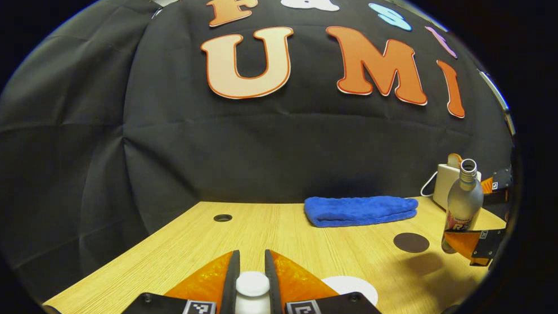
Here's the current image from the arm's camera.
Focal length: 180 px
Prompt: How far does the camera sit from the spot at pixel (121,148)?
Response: Relative to the camera, the spot at pixel (121,148) sits at a depth of 18.7 inches.

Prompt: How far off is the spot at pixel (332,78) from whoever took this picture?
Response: The image puts the spot at pixel (332,78) at a depth of 20.6 inches.

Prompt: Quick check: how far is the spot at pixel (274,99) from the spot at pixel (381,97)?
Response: distance from the spot at pixel (274,99) to the spot at pixel (381,97) is roughly 14.5 inches

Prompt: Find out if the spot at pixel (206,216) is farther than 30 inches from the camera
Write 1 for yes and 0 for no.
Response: 0

